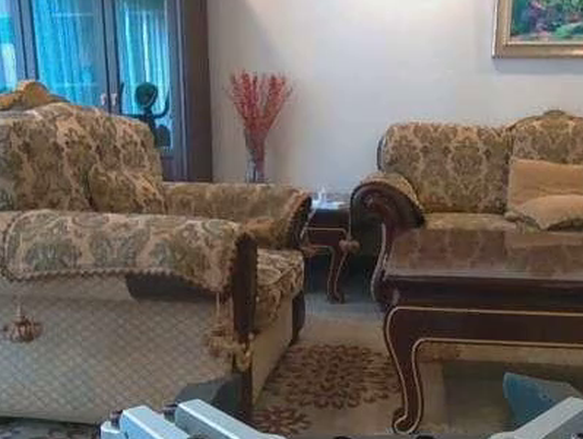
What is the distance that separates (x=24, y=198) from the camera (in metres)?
1.684

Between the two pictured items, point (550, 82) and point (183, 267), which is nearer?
point (183, 267)

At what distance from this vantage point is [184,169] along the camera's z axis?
3573mm

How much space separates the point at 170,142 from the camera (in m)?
3.650

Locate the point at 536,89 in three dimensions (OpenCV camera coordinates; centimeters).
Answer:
(150.8, -79.5, 345.7)

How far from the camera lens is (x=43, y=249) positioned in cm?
151.0

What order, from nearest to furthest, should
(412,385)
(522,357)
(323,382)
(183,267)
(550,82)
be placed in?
(183,267) < (412,385) < (323,382) < (522,357) < (550,82)

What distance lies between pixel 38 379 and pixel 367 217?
1686mm

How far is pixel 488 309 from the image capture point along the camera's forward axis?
1591 millimetres

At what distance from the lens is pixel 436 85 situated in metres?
3.580

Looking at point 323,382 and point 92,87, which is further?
point 92,87

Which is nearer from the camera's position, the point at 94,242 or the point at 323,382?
the point at 94,242

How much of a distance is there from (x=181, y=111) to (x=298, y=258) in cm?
169.3

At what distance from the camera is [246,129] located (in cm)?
370.0

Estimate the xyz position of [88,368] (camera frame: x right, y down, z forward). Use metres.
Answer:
(-0.582, 0.429, 1.684)

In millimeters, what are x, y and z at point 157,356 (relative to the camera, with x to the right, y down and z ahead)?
(-377, 388, 1641)

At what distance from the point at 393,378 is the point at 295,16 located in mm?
2484

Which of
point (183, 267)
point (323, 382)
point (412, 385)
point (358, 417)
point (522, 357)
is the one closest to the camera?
point (183, 267)

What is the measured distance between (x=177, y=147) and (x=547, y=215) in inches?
84.32

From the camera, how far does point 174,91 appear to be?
3516 mm

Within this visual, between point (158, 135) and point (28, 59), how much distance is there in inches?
35.60

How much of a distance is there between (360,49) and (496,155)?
3.577 feet

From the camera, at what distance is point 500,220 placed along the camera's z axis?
303.6 cm
